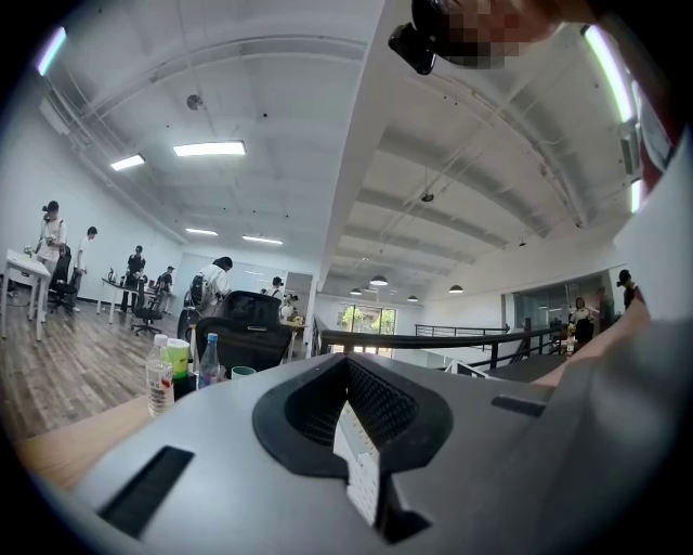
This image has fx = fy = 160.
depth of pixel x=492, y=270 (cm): 443
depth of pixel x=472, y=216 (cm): 332
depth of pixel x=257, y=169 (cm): 278
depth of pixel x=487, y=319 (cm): 439
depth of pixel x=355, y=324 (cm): 621
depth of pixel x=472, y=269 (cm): 520
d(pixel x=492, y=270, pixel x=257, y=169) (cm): 726
